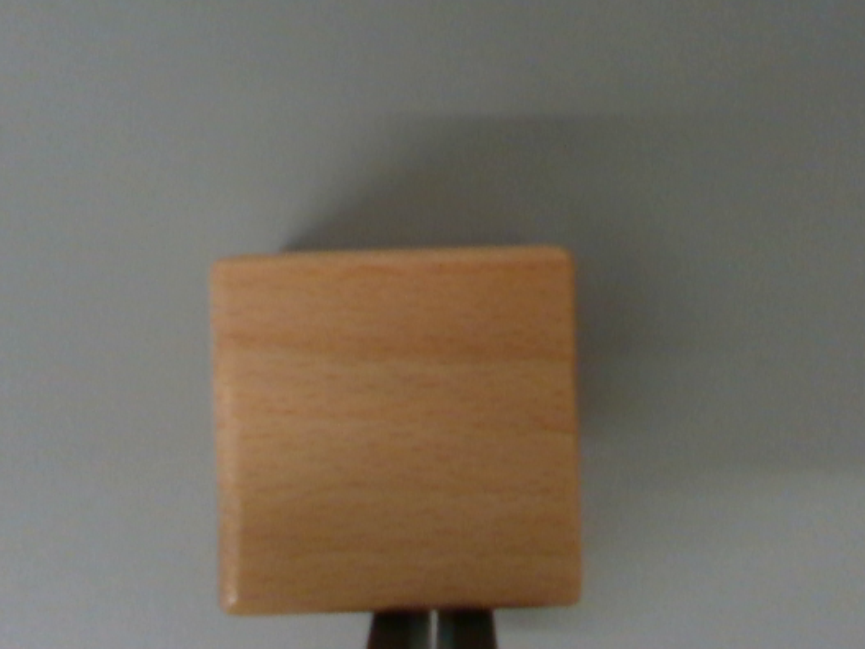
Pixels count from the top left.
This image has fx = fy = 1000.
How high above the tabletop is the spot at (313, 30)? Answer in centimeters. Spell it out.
Zero centimetres
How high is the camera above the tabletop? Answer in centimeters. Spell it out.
Sixteen centimetres
